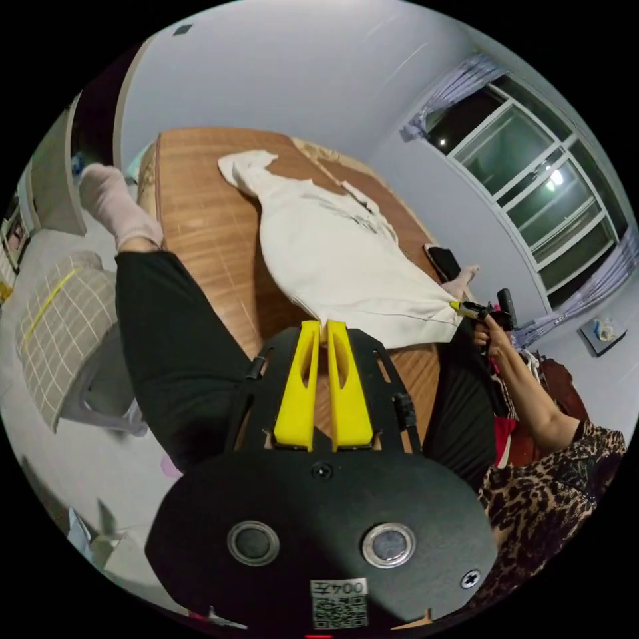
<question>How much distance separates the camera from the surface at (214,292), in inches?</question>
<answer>13.9 inches.</answer>
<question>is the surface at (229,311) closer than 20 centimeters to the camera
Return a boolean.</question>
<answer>False</answer>
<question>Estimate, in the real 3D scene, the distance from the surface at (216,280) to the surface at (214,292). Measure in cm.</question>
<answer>3.2 centimeters.</answer>
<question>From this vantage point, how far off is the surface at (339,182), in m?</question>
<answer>0.875 meters.</answer>
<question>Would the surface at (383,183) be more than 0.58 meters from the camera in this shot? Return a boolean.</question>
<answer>True</answer>
